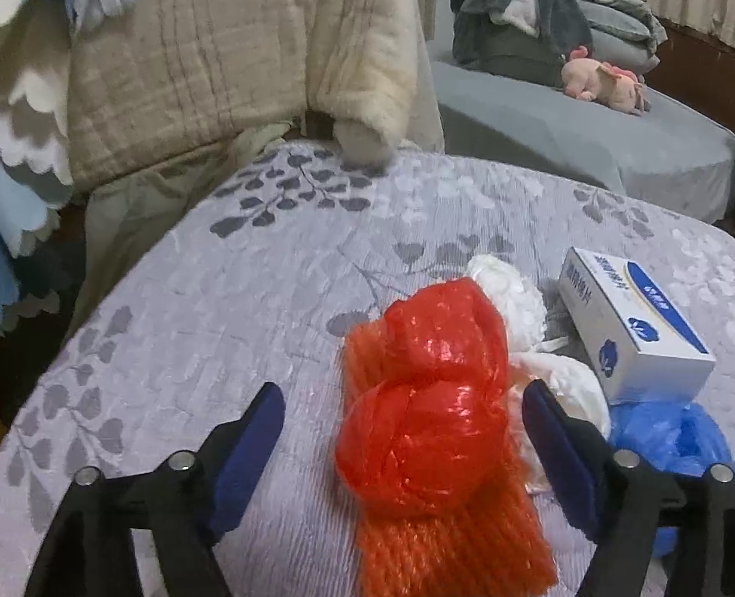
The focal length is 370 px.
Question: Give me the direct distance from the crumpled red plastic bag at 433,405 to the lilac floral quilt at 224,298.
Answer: Straight line: 6.1 inches.

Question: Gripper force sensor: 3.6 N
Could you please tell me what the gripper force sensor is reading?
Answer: 3.6 N

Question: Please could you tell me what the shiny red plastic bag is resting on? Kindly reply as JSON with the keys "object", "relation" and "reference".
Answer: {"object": "red plastic bag", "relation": "on", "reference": "textured orange cloth"}

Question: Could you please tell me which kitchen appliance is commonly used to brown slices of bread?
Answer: A toaster

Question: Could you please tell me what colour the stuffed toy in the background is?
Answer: The stuffed toy is pink.

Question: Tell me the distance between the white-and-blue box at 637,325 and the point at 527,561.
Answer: My estimate is 4.3 inches.

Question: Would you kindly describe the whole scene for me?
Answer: Several items are grouped on a pale surface with a leafy pattern, including a shiny red plastic bag, a textured orange cloth, white bundles, a small box and a blue plastic bag. Dark gripper fingers reach in from the bottom of the view. Behind them are beige draped fabric and a grey-covered bed or seat with a stuffed toy on it.

